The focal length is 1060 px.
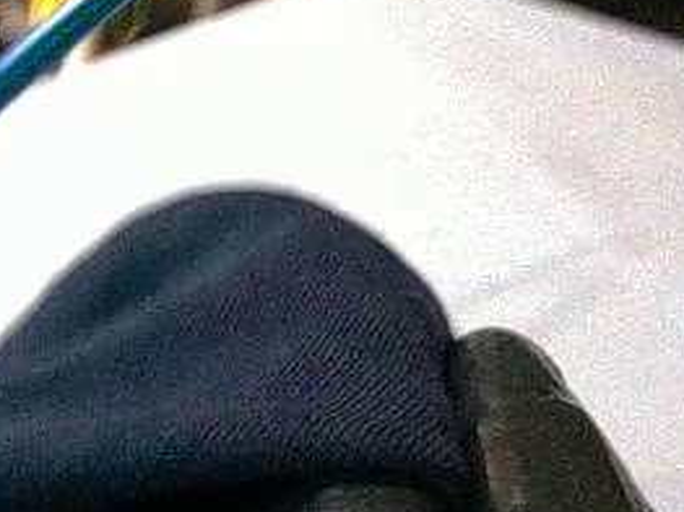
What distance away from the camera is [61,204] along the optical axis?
1.195 feet

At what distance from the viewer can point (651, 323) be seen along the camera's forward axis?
14.09 inches

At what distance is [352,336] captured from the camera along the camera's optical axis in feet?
0.262

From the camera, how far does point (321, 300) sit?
0.085 meters

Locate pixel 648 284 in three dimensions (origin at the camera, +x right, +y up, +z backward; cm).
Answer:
(11.1, -1.1, -38.2)

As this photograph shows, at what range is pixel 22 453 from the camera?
0.074m

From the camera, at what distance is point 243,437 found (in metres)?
0.068

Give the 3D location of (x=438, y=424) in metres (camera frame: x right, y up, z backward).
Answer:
(0.007, -0.012, -0.072)

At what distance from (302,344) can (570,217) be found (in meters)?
0.359

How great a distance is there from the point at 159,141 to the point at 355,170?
0.257 ft

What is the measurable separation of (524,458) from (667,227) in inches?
15.03

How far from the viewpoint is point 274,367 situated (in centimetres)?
7.5

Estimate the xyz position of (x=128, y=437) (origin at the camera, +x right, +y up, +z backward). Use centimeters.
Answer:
(-1.4, -1.2, -7.0)

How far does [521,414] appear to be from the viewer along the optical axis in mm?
75

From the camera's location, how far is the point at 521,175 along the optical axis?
453mm
